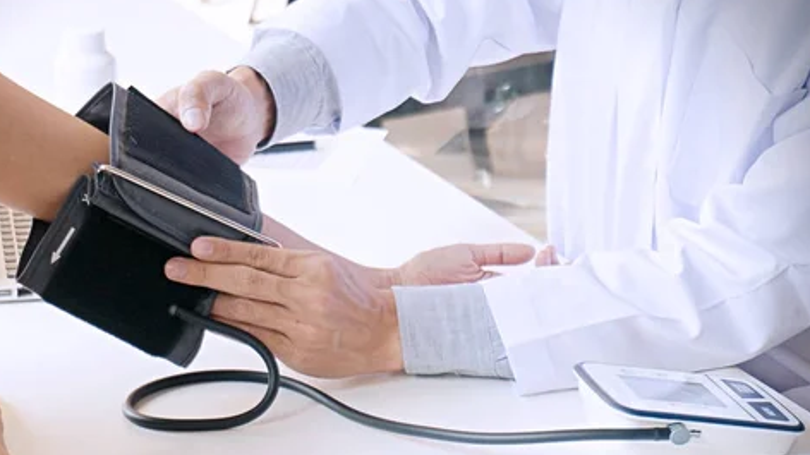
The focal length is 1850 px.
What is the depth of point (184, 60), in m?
1.932
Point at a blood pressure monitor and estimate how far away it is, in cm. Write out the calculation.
Pixel: (694, 406)
Edge pixels: (580, 394), (800, 433)
Span in the image = sqrt((800 - 580)**2 + (433 - 394)**2) = 223 px
Physical span ~ 14.2 cm
Depth = focal length * physical span / span in the image = 1850 * 14.2 / 223 = 117.8 cm
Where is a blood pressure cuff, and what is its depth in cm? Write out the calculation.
Pixel: (139, 229)
Edge pixels: (108, 332), (174, 119)
Span in the image = sqrt((174 - 108)**2 + (332 - 119)**2) = 223 px
Physical span ~ 14.9 cm
Depth = focal length * physical span / span in the image = 1850 * 14.9 / 223 = 123.6 cm
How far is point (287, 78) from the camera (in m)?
1.520
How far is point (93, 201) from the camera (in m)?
1.197
